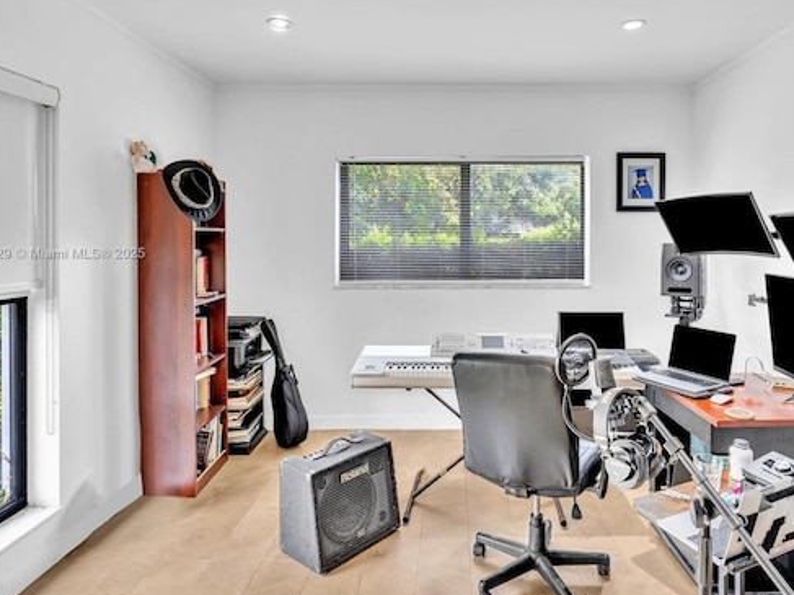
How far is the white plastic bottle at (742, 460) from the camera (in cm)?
205.9
